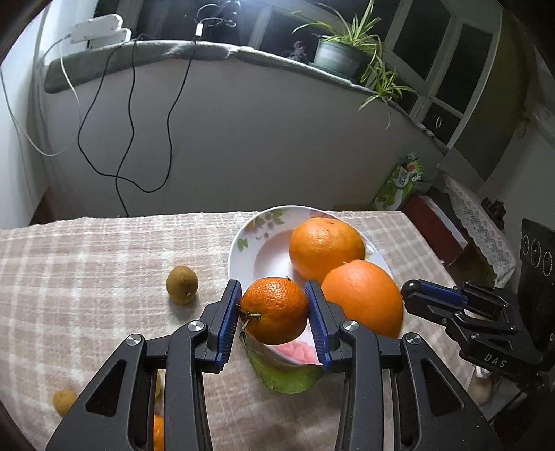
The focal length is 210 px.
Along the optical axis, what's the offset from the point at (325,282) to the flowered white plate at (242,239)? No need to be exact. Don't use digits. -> Four centimetres.
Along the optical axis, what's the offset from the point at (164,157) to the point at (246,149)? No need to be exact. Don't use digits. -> Seven centimetres.
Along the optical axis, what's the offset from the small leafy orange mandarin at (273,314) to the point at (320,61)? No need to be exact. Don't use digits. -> Thirty-five centimetres.
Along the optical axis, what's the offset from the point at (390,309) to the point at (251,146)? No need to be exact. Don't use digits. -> Thirty-eight centimetres.
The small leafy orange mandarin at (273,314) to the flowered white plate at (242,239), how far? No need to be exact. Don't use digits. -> Eleven centimetres.
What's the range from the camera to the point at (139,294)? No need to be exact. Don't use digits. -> Fifteen centimetres.
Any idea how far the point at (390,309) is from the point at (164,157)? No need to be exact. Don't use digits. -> Fifty centimetres.
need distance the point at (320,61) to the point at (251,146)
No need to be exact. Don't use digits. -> Thirty-three centimetres.
